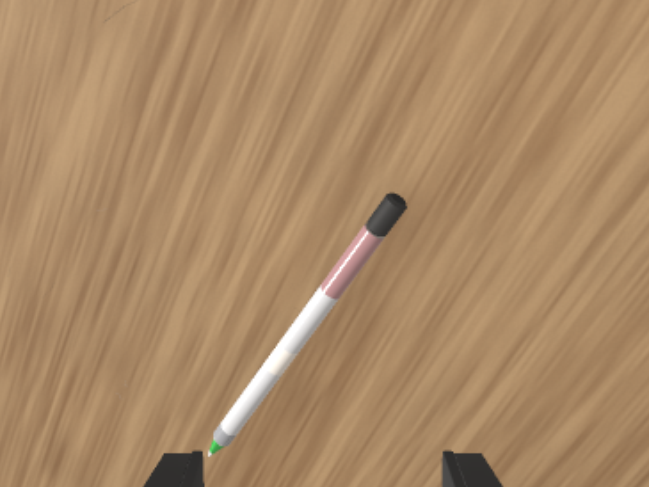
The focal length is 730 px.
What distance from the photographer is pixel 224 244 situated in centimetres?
23.0

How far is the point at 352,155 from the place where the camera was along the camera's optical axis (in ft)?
0.682

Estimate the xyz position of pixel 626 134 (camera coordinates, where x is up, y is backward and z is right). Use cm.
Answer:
(2.8, -18.9, 7.8)

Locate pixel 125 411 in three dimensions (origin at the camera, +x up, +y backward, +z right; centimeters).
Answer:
(-6.2, -27.0, -7.3)

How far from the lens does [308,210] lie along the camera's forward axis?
218 mm

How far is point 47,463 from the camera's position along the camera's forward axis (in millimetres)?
291

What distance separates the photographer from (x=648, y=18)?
176 millimetres

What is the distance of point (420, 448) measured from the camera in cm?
24.7

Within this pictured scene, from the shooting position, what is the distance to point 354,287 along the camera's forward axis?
0.226 metres

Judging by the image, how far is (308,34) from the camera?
7.71 inches

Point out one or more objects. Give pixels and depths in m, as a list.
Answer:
- pen [310,317]: 0.226 m
